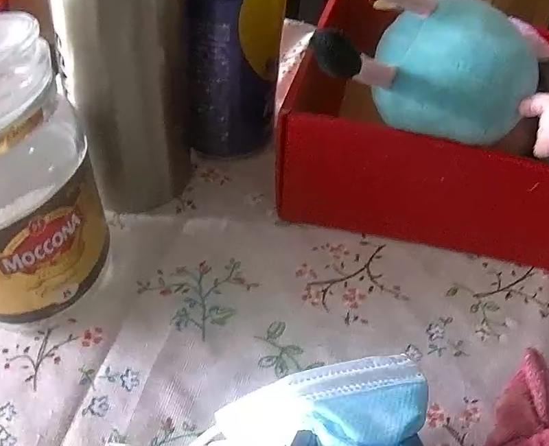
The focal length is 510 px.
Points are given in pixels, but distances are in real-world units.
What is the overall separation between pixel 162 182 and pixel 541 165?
0.188m

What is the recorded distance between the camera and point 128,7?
19.4cm

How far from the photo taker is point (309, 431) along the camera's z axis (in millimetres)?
130

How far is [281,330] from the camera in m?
0.227

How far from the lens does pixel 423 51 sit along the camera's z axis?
0.195 meters

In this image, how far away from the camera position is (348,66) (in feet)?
0.571

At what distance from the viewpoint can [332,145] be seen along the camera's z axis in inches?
9.00

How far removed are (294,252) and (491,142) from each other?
109 mm

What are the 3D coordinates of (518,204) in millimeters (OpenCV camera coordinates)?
(115, -12, 226)

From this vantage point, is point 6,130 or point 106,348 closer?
point 6,130

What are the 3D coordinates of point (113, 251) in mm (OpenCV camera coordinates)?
(-83, 12, 256)

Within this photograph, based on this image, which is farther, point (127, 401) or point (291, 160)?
point (291, 160)

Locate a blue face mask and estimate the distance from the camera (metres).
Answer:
(362, 414), 0.134 metres

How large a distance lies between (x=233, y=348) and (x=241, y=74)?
13.7 centimetres

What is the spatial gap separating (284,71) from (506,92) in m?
0.209

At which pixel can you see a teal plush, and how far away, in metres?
[451,71], 0.191 metres

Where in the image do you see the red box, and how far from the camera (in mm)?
(499, 208), 232 mm

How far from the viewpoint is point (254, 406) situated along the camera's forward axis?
0.146 meters

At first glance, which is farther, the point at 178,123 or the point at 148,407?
the point at 178,123

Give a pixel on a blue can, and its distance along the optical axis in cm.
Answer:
(232,64), 25.4 cm

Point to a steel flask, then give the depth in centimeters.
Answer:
(122, 36), 20.4 centimeters

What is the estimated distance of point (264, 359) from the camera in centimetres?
21.7

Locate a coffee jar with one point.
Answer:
(5, 187)
